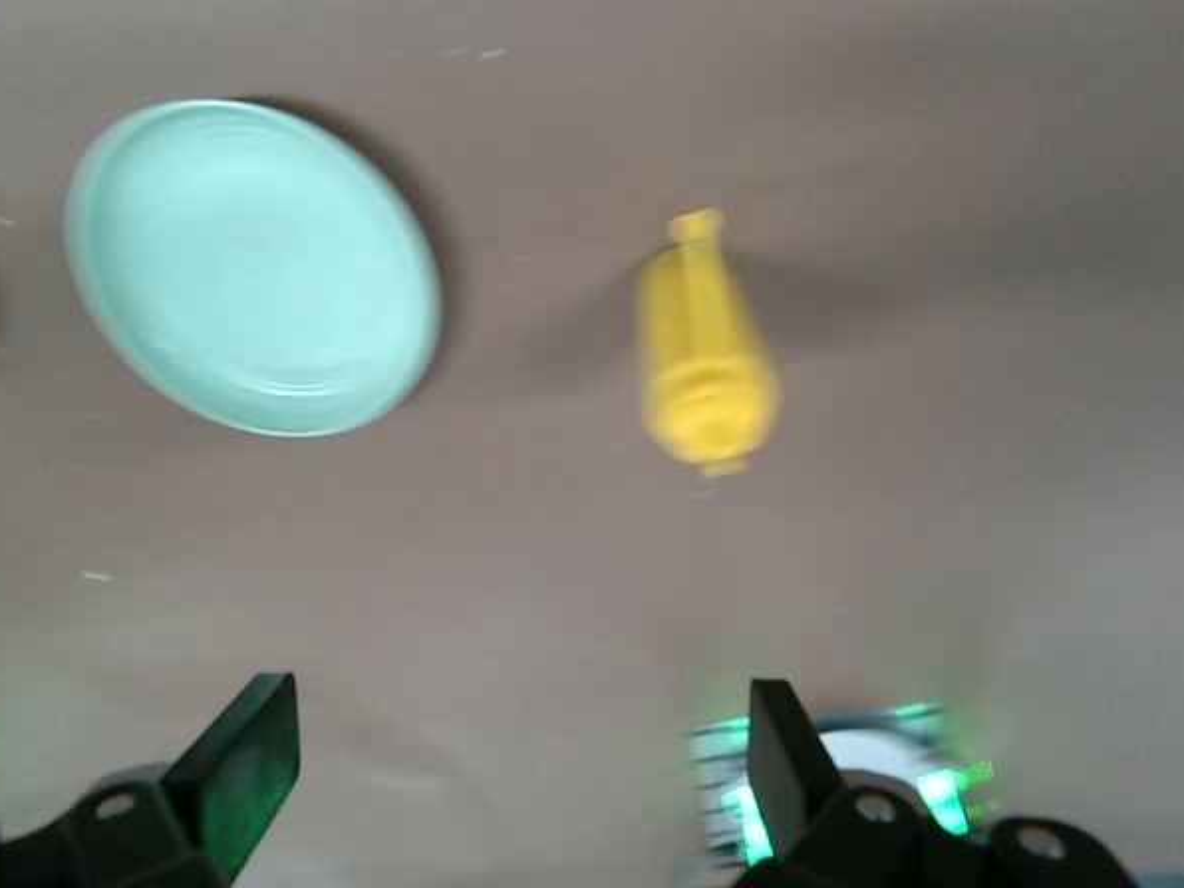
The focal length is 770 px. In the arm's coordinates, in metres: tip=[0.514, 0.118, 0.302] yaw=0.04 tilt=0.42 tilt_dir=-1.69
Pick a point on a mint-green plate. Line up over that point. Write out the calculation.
Mint-green plate: at (253, 271)
Going straight down, the gripper lands at: (595, 243)
Offset right in the image ≈ -0.197 m
Offset up in the image ≈ -0.016 m
Image right, in the arm's axes = (cos(yaw), sin(yaw)) = (cos(0.04), sin(0.04)) = (0.999, 0.040)
Image up, in the arm's axes = (-sin(yaw), cos(yaw)) = (-0.040, 0.999)
Move = offset right · image right + offset up · image up = -0.197 · (0.999, 0.040) + (-0.016) · (-0.040, 0.999) = (-0.196, -0.024) m
Goal = tip + move = (0.514, 0.118) + (-0.196, -0.024) = (0.318, 0.094) m
Length of the move = √((-0.196)² + (-0.024)²) = 0.197 m
Lined up to begin with (within 0.02 m)? 0.197 ≥ 0.02, so no
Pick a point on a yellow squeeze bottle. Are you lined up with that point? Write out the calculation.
Yellow squeeze bottle: at (708, 410)
Going straight down, the gripper lands at: (595, 243)
Offset right in the image ≈ 0.051 m
Offset up in the image ≈ -0.020 m
Image right, in the arm's axes = (cos(yaw), sin(yaw)) = (cos(0.04), sin(0.04)) = (0.999, 0.040)
Image up, in the arm's axes = (-sin(yaw), cos(yaw)) = (-0.040, 0.999)
Move = offset right · image right + offset up · image up = 0.051 · (0.999, 0.040) + (-0.020) · (-0.040, 0.999) = (0.052, -0.018) m
Goal = tip + move = (0.514, 0.118) + (0.052, -0.018) = (0.566, 0.100) m
Length of the move = √(0.052² + (-0.018)²) = 0.055 m
Lined up (within 0.02 m)? 0.055 ≥ 0.02, so no
